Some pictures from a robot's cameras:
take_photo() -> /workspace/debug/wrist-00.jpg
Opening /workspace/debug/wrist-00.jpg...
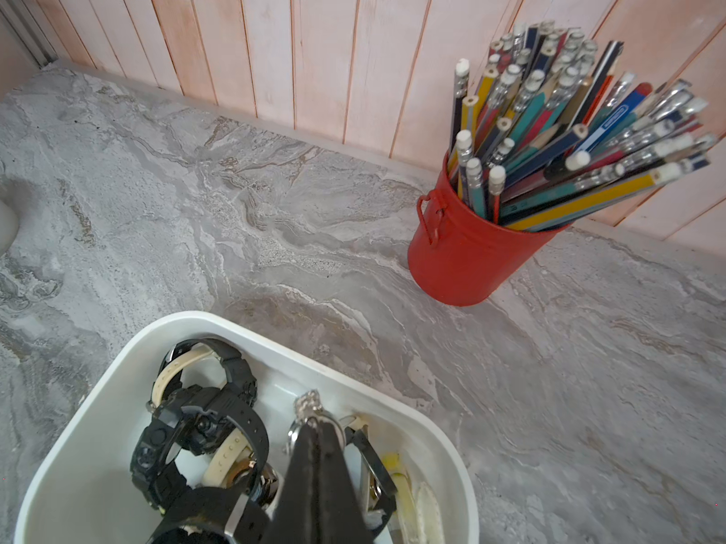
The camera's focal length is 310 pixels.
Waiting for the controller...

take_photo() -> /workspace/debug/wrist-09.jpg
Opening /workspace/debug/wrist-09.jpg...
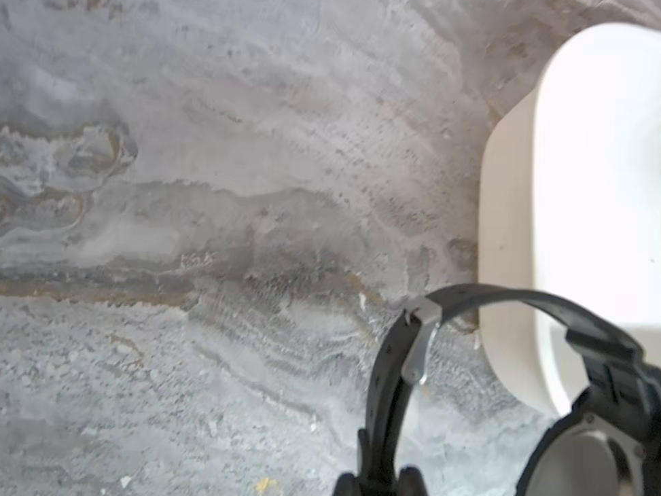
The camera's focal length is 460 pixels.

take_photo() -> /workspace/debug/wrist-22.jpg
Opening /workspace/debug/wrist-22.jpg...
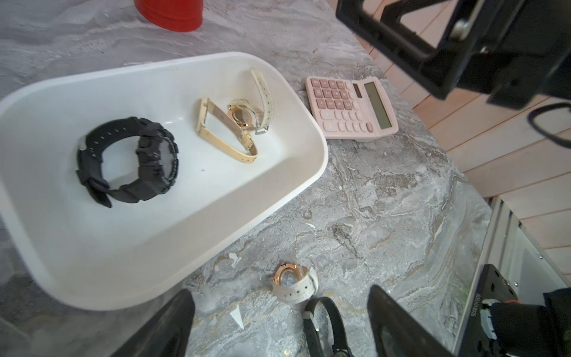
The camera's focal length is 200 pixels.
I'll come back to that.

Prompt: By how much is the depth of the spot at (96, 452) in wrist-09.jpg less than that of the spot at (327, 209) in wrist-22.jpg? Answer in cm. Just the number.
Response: 8.8

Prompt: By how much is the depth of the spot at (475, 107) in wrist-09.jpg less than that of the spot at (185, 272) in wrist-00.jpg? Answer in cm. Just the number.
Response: 7.4

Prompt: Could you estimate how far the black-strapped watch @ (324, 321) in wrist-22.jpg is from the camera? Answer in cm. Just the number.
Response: 21.6

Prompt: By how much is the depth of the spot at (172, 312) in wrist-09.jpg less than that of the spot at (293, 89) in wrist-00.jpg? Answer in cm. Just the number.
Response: 20.9

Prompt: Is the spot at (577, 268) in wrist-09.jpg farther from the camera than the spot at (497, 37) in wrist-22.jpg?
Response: yep

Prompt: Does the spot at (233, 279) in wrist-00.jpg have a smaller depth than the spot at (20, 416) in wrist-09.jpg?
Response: nope

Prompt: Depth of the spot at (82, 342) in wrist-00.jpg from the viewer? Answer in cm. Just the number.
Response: 25.4

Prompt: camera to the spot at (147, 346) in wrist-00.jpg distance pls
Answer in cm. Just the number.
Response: 20.5

